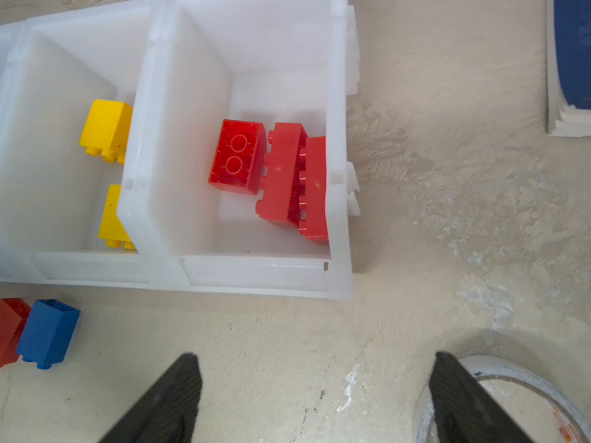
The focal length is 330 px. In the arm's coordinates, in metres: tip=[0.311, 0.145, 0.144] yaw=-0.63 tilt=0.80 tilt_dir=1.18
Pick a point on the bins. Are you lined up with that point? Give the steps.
Bins: at (259, 279)
Where the gripper would land if lowered vertically: (360, 333)
Offset right in the picture ~ -0.057 m
Offset up in the picture ~ 0.032 m
Picture right, in the arm's axes = (cos(yaw), sin(yaw)) = (cos(-0.63), sin(-0.63)) = (0.808, -0.589)
Picture up, in the arm's axes = (-sin(yaw), cos(yaw)) = (0.589, 0.808)
Move = offset right * picture right + offset up * picture up = -0.057 * (0.808, -0.589) + 0.032 * (0.589, 0.808) = (-0.027, 0.059) m
Goal = tip + move = (0.311, 0.145) + (-0.027, 0.059) = (0.284, 0.204) m
Length of the move = sqrt((-0.027)**2 + 0.059**2) = 0.065 m
Lined up (within 0.02 m)? 0.065 >= 0.02, so no
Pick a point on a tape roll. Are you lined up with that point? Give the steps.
Tape roll: at (525, 375)
Where the gripper would land if lowered vertically: (360, 333)
Offset right in the picture ~ 0.088 m
Offset up in the picture ~ -0.016 m
Picture right, in the arm's axes = (cos(yaw), sin(yaw)) = (cos(-0.63), sin(-0.63)) = (0.808, -0.589)
Picture up, in the arm's axes = (-sin(yaw), cos(yaw)) = (0.589, 0.808)
Move = offset right * picture right + offset up * picture up = 0.088 * (0.808, -0.589) + (-0.016) * (0.589, 0.808) = (0.062, -0.065) m
Goal = tip + move = (0.311, 0.145) + (0.062, -0.065) = (0.373, 0.080) m
Length of the move = sqrt(0.062**2 + (-0.065)**2) = 0.090 m
Lined up (within 0.02 m)? 0.090 >= 0.02, so no
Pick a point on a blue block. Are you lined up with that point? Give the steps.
Blue block: at (48, 333)
Where the gripper would land if lowered vertically: (360, 333)
Offset right in the picture ~ -0.240 m
Offset up in the picture ~ -0.002 m
Picture right, in the arm's axes = (cos(yaw), sin(yaw)) = (cos(-0.63), sin(-0.63)) = (0.808, -0.589)
Picture up, in the arm's axes = (-sin(yaw), cos(yaw)) = (0.589, 0.808)
Move = offset right * picture right + offset up * picture up = -0.240 * (0.808, -0.589) + (-0.002) * (0.589, 0.808) = (-0.195, 0.140) m
Goal = tip + move = (0.311, 0.145) + (-0.195, 0.140) = (0.116, 0.285) m
Length of the move = sqrt((-0.195)**2 + 0.140**2) = 0.240 m
Lined up (within 0.02 m)? 0.240 >= 0.02, so no
